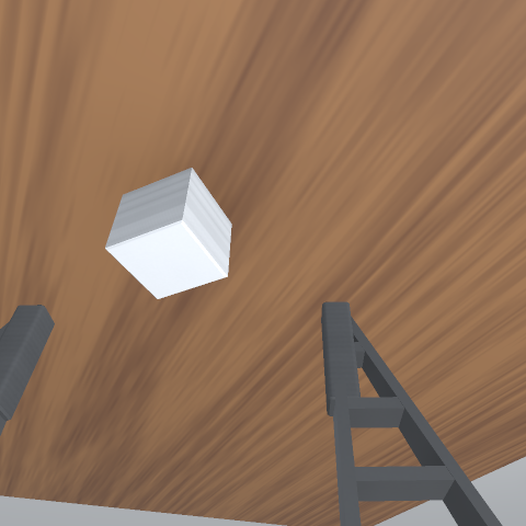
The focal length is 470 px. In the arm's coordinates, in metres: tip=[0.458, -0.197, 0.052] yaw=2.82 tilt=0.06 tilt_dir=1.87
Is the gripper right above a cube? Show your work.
Cube: pixel (171, 235)
Where the gripper would land: (197, 238)
Gap right in the image ~ -0.008 m
Gap up in the image ~ 0.003 m
Image right, in the arm's axes = (cos(yaw), sin(yaw)) = (cos(2.82), sin(2.82)) = (-0.949, 0.316)
Image up, in the arm's axes = (-sin(yaw), cos(yaw)) = (-0.316, -0.949)
Move = gap right * image right + gap up * image up = -0.008 * (-0.949, 0.316) + 0.003 * (-0.316, -0.949) = (0.007, -0.005) m
Target = tip + move = (0.458, -0.197) + (0.007, -0.005) = (0.465, -0.202) m
Length of the move = sqrt(0.007**2 + (-0.005)**2) = 0.009 m
Lined up (within 0.02 m)? 0.009 < 0.02, so yes
